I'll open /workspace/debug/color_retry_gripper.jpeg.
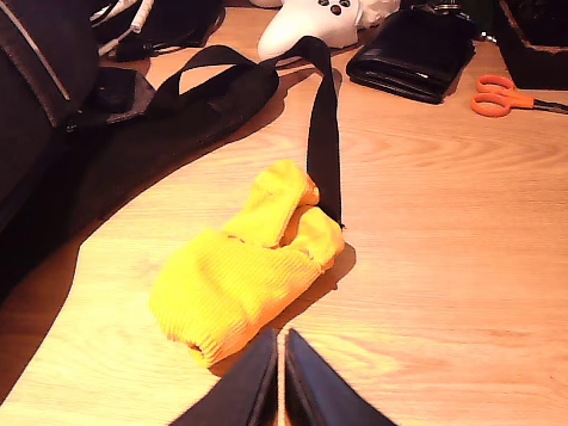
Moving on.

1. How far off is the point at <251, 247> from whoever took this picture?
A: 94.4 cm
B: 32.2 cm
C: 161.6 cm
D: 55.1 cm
B
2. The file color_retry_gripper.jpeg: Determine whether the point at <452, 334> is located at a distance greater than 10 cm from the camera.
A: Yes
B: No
A
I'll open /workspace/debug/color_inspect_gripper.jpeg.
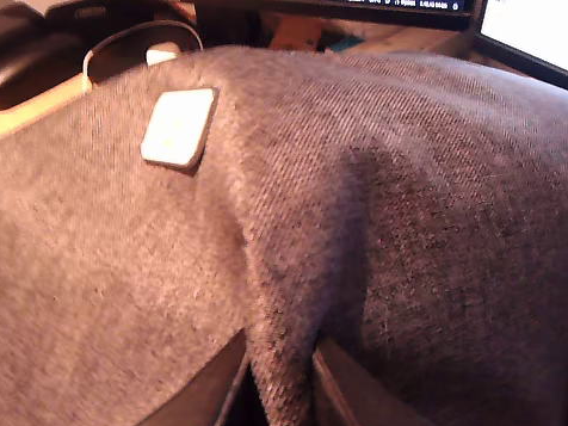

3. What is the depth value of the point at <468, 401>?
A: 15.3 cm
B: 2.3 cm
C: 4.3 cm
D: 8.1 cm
A
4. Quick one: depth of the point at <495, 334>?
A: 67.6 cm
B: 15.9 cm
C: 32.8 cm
B
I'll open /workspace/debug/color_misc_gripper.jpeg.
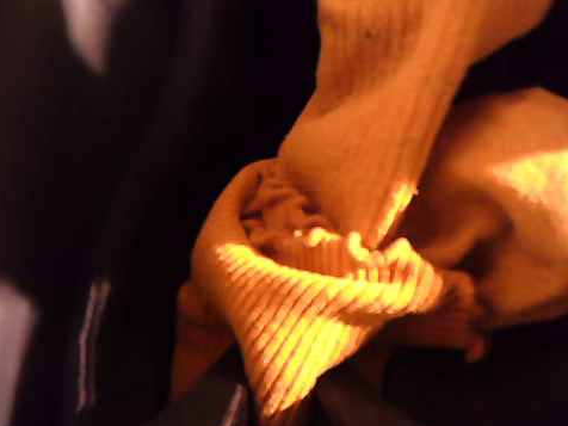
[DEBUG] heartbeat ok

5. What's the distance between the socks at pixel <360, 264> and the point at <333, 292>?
0.8 cm
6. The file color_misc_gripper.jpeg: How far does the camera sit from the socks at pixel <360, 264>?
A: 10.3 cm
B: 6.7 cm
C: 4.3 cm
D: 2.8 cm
A
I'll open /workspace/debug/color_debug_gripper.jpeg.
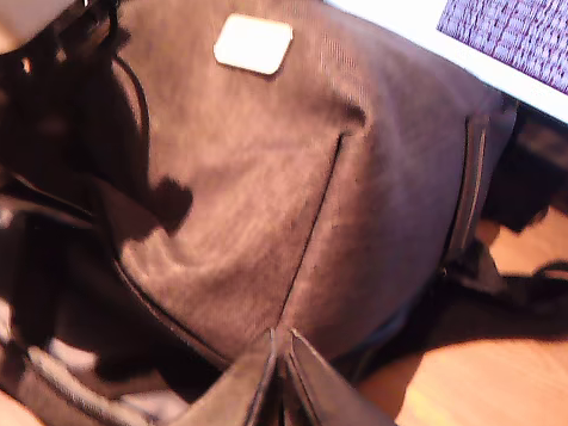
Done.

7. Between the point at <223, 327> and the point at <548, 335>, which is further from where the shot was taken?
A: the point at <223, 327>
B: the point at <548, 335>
B
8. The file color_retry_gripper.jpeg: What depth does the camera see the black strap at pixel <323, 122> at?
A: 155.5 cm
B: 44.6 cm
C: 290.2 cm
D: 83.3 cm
B
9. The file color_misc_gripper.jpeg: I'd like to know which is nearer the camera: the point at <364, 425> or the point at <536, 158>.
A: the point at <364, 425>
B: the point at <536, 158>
A
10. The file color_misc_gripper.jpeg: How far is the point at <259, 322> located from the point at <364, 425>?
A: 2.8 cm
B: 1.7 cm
A
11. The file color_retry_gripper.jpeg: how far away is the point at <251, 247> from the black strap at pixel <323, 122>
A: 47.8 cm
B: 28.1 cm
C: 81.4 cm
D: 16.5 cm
D
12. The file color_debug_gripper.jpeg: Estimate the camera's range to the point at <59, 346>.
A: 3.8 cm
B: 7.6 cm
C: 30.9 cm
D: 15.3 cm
C
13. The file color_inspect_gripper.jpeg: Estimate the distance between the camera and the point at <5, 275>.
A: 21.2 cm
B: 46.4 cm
A
